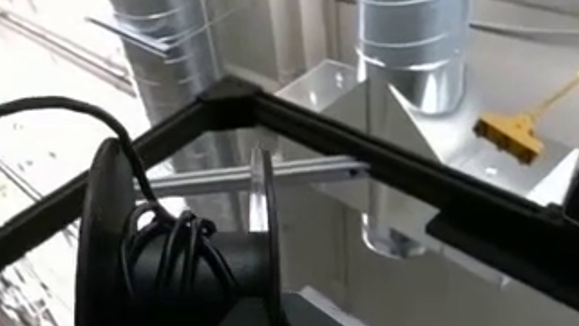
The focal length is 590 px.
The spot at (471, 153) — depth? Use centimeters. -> Its depth is about 183.6 cm.
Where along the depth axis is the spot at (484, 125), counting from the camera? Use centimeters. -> It's 101.9 cm away.
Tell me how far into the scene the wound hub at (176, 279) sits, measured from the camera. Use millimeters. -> Roughly 120 mm.
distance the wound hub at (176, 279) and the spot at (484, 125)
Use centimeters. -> Roughly 96.4 cm in a straight line.
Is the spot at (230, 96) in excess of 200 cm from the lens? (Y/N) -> N
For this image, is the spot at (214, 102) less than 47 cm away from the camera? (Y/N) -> N
